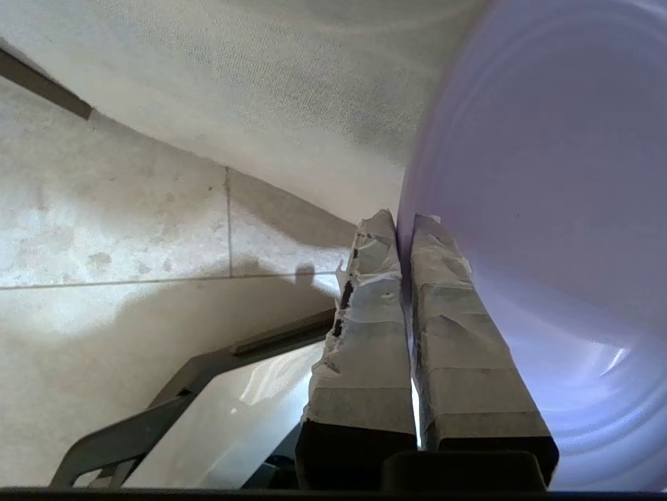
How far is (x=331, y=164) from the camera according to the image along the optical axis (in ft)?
0.652

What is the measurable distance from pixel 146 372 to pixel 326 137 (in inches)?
21.31

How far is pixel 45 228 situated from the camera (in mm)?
577

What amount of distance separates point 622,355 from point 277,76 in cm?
18.1

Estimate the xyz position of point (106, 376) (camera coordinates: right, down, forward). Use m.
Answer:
(-0.294, 0.164, 0.608)

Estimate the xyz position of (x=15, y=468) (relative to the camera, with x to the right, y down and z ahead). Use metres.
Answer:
(-0.403, 0.278, 0.599)

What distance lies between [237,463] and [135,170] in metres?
0.379

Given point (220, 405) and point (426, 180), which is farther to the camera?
point (220, 405)

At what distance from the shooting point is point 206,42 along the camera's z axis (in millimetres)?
155

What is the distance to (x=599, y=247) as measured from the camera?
7.01 inches

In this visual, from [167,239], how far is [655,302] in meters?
0.551

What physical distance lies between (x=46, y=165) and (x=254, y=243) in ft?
0.861

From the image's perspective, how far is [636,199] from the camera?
0.585 ft

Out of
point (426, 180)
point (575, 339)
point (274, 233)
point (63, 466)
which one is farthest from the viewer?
point (274, 233)

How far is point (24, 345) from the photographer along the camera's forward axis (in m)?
0.586

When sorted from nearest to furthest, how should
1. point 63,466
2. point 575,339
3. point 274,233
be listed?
point 575,339
point 63,466
point 274,233

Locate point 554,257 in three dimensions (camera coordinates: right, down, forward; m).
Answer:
(0.088, 0.003, 0.174)

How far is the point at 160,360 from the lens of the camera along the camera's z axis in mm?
620

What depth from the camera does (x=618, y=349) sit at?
0.185m

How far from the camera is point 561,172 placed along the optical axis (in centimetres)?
16.8

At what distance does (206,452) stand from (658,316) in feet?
1.215

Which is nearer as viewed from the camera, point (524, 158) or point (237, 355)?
point (524, 158)

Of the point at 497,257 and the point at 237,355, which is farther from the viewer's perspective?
the point at 237,355
